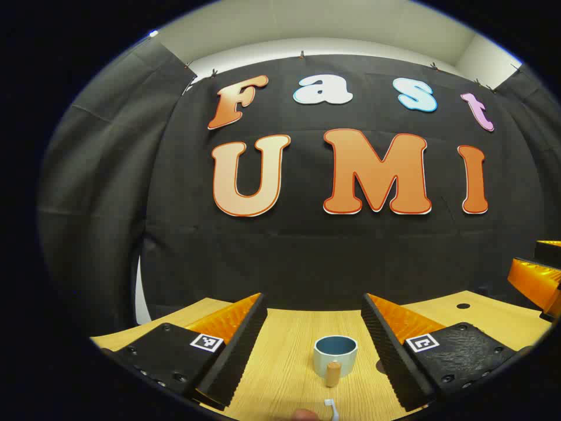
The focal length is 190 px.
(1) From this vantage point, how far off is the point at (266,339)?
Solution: 37.1 cm
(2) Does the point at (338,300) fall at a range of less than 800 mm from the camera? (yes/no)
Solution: yes
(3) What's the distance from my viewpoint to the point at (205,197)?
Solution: 72.0 cm
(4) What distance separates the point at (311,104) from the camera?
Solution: 63.3 cm
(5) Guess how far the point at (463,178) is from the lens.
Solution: 42.1 cm
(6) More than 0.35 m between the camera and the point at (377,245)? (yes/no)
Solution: yes
